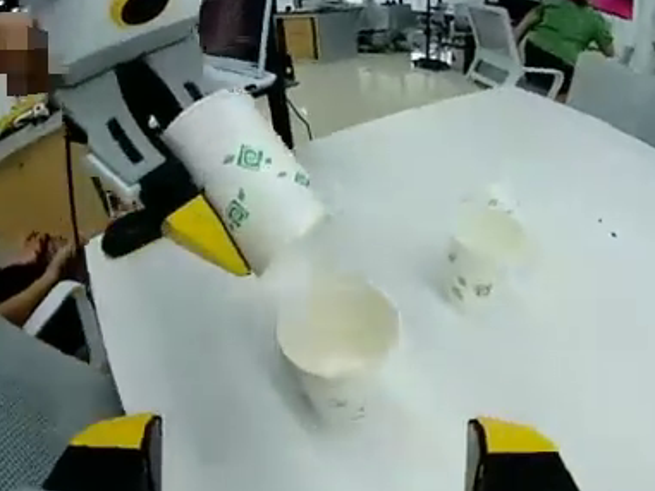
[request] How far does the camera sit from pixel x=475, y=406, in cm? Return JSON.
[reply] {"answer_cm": 25.5}
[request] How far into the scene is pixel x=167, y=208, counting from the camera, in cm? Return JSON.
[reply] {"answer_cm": 15.4}
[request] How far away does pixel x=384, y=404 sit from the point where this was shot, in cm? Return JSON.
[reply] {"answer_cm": 26.7}
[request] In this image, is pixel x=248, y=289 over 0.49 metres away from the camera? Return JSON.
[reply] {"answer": false}
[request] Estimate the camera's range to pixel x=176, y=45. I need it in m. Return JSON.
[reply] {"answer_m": 0.159}
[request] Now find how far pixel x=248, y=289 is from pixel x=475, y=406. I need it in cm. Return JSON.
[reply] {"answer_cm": 25.2}
